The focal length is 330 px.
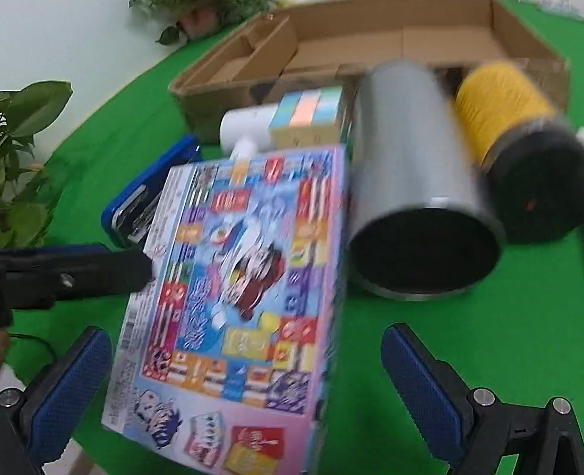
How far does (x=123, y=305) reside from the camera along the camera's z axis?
288mm

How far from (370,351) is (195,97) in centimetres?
33.0

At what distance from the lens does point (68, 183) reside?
1.731ft

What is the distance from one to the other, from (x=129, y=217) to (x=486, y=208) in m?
0.30

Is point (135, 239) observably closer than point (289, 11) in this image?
Yes

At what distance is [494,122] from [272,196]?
0.15m

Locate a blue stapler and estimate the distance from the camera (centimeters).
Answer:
(144, 203), 31.0 centimeters

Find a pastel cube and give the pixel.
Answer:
(306, 118)

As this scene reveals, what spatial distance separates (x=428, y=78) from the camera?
206 mm

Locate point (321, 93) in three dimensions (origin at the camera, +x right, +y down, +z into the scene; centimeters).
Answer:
(3.1, -13.5, 28.9)

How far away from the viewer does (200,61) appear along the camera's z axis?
45.5 centimetres

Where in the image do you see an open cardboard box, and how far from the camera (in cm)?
(377,38), 49.3 cm

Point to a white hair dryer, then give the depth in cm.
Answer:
(245, 128), 30.2 cm

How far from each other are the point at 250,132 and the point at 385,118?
0.15 m

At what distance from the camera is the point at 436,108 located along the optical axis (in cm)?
18.1

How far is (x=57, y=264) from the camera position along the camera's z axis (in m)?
0.14

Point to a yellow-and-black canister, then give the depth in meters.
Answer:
[521, 150], 0.144 meters

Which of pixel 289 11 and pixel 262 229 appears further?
pixel 289 11

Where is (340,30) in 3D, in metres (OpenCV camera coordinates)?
(0.105, -0.392, 0.536)

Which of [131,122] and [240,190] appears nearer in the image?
[240,190]

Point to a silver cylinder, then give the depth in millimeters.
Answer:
(414, 187), 144 millimeters

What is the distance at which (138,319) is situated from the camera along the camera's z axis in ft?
0.67

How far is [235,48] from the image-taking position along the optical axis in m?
0.52
